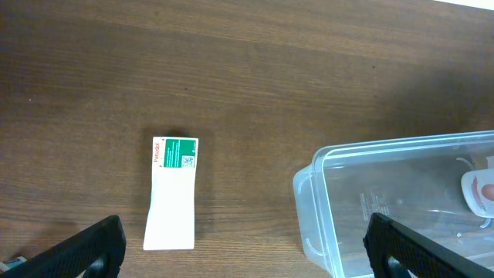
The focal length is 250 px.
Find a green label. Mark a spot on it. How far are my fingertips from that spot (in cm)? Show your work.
Where the fingertips would meet: at (244, 228), depth ≈ 9.5 cm
Green label: at (179, 147), depth ≈ 28.4 cm
Forward = object depth - fingertip depth = 28.4 - 9.5 = 18.9 cm
Right of the fingertips ≈ -7.6 cm
Down from the fingertips ≈ -2.5 cm
Total distance = sqrt(forward^2 + right^2 + down^2) = sqrt(18.9^2 + (-7.6)^2 + (-2.5)^2) = 20.5 cm
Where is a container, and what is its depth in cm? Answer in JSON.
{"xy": [394, 177], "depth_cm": 35.1}
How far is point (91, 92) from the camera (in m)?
0.32
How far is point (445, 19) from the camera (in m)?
0.47
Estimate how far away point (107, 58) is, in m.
0.33
